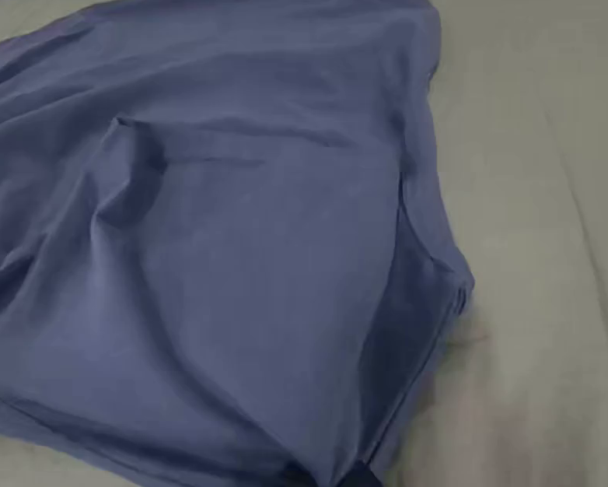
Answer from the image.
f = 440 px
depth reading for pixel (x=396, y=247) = 18.6 centimetres
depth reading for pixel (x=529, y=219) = 19.0 centimetres
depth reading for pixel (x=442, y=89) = 26.4 centimetres
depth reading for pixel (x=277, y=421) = 14.9 centimetres
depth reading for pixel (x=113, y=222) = 21.8 centimetres
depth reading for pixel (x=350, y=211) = 20.1 centimetres
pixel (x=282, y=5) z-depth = 35.2 centimetres
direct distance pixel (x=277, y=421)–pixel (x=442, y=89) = 22.2 centimetres
